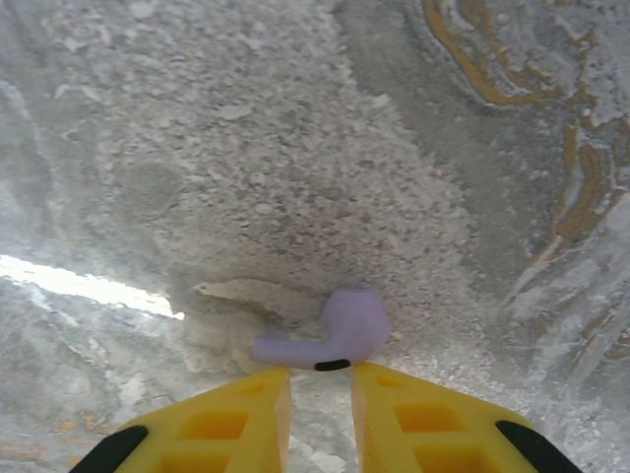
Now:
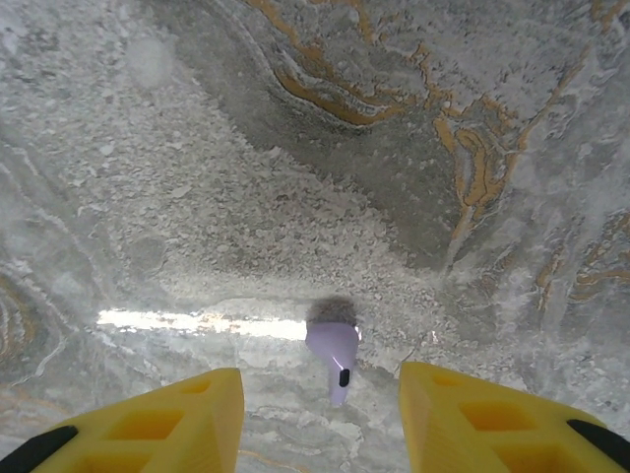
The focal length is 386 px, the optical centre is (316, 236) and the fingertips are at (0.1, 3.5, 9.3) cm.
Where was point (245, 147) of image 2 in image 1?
[346, 80]
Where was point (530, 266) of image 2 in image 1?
[584, 315]
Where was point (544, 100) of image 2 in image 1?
out of view
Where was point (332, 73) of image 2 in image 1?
[487, 24]
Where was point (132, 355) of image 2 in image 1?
[73, 327]
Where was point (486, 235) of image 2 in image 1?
[561, 271]
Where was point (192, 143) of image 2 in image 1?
[276, 48]
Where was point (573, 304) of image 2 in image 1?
[603, 363]
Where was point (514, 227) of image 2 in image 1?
[588, 270]
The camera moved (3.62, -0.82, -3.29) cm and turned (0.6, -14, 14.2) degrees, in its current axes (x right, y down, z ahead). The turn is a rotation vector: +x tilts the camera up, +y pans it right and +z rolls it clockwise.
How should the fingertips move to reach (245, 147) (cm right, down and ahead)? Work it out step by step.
Same point in image 1: (346, 80)
Lens distortion: small
Without the rotation = (346, 80) rotated by (-0.6, 14, -14.2) degrees = (402, 64)
Parallax in x = 402 - 245 = 157 px
Pixels from centre = 402 - 316 = 86 px
Depth = (focal length * move right - pixels from centre * move ahead) / parallax = (386 * 3.62 - 86 * (-3.29)) / 157 = (1397.32 - (-282.94)) / 157 = 1680.26 / 157 = 10.7 cm
Right of the camera = (x - centre x) * depth / focal length = (245 - 316) * 10.7 / 386 = -2.0 cm
Down from the camera = (y - centre y) * depth / focal length = (147 - 236) * 10.7 / 386 = -2.5 cm
From the fingertips = (right, down, depth) - fingertips = (-2.0, -2.5, 10.7) - (0.1, 3.5, 9.3) = (-2.1, -6.0, 1.4) cm
Between the fingers? no
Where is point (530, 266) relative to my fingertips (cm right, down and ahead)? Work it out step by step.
Same point in image 1: (584, 315)
Lens distortion: small
Without the rotation = (584, 315) rotated by (-0.6, 14, -14.2) degrees = (773, 240)
Parallax in x = 773 - 530 = 243 px
Pixels from centre = 773 - 316 = 457 px
Depth = (focal length * move right - pixels from centre * move ahead) / parallax = (386 * 3.62 - 457 * (-3.29)) / 243 = (1397.32 - (-1503.53)) / 243 = 2900.85 / 243 = 11.9 cm
Right of the camera = (x - centre x) * depth / focal length = (530 - 316) * 11.9 / 386 = 6.6 cm
Down from the camera = (y - centre y) * depth / focal length = (266 - 236) * 11.9 / 386 = 0.9 cm
From the fingertips = (right, down, depth) - fingertips = (6.6, 0.9, 11.9) - (0.1, 3.5, 9.3) = (6.5, -2.6, 2.6) cm
Between the fingers? no
